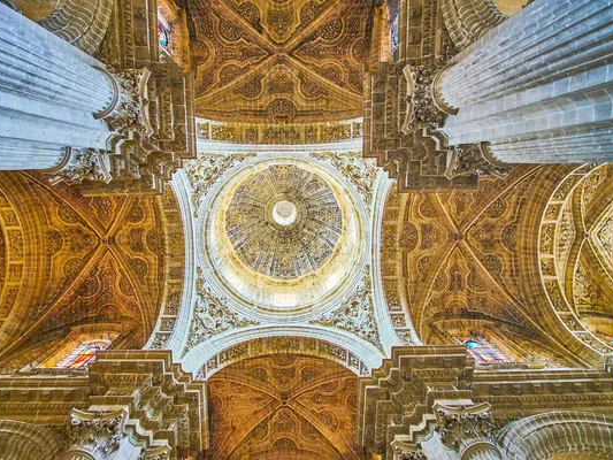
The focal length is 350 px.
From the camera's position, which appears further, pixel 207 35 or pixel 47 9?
pixel 207 35

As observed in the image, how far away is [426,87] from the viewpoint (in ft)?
28.4

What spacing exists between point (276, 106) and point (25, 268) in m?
12.7

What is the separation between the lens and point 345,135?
15506 millimetres

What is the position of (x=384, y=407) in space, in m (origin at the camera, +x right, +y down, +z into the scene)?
(2.33, 5.32, 10.62)

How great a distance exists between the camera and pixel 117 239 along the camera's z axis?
15.2 metres

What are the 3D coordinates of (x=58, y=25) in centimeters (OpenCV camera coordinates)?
(-555, -456, 760)

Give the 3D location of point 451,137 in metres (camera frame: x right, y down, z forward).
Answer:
(3.24, -2.08, 8.04)

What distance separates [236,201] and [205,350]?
29.6ft

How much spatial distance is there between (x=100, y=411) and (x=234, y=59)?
13638 millimetres

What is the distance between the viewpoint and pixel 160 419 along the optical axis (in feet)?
30.8

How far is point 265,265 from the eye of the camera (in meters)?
19.4

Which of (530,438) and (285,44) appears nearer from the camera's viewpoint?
(530,438)

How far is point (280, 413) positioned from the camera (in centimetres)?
1587

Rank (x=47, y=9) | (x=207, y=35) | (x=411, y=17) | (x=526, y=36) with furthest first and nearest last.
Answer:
1. (x=207, y=35)
2. (x=411, y=17)
3. (x=47, y=9)
4. (x=526, y=36)

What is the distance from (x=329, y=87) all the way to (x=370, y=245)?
7075mm

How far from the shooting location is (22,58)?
16.8 ft

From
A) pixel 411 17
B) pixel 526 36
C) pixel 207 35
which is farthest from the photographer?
pixel 207 35

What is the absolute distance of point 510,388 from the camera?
32.7 feet

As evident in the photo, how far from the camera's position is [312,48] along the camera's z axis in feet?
48.8

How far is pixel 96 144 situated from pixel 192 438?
9394mm

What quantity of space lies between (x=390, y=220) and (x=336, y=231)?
4558 millimetres

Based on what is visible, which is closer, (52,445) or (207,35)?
(52,445)
